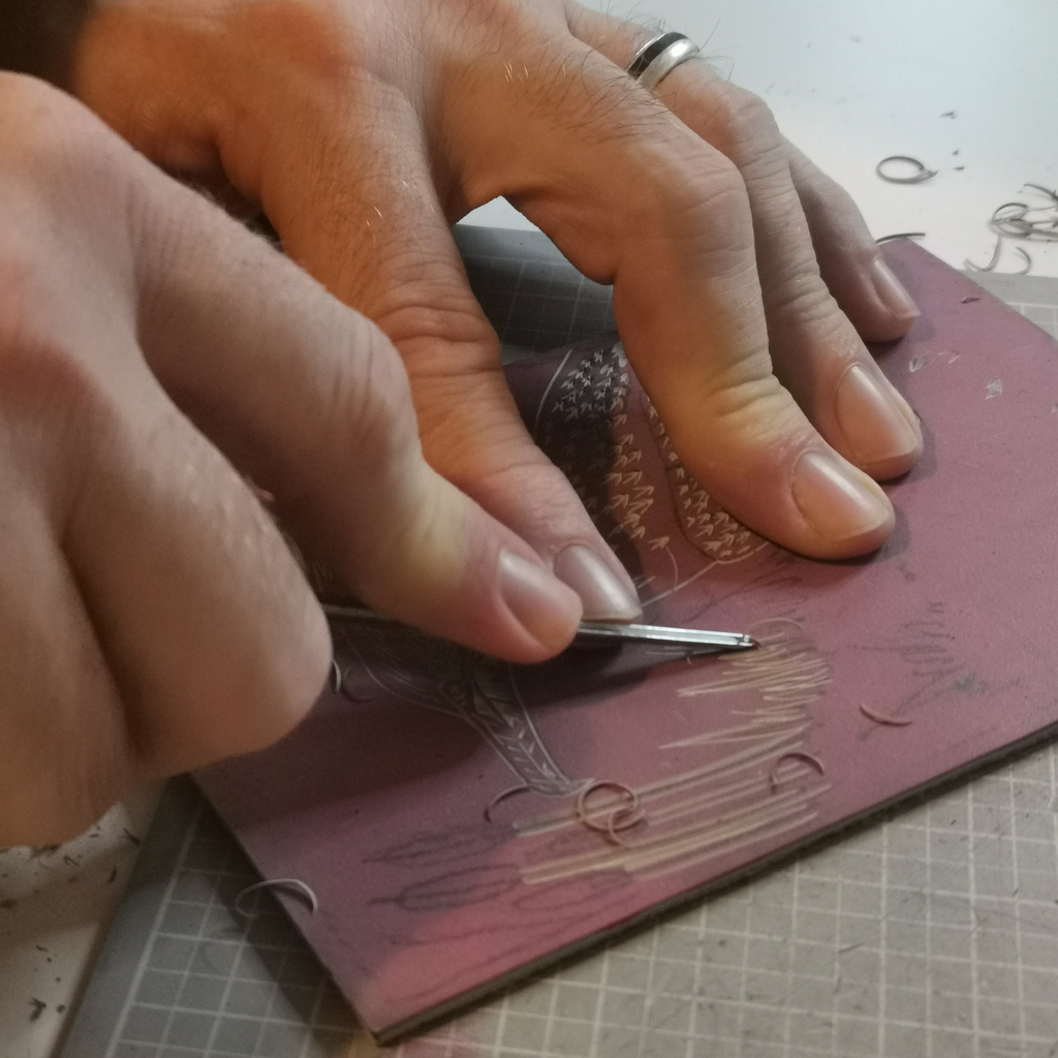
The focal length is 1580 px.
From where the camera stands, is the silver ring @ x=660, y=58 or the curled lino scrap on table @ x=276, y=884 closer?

The curled lino scrap on table

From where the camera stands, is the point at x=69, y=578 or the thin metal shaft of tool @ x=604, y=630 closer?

The point at x=69, y=578

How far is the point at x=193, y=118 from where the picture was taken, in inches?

9.6 inches

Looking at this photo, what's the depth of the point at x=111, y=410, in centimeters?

15.2 centimeters

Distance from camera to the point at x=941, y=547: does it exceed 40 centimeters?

No

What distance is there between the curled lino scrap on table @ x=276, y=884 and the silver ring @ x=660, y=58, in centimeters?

15.2 centimeters

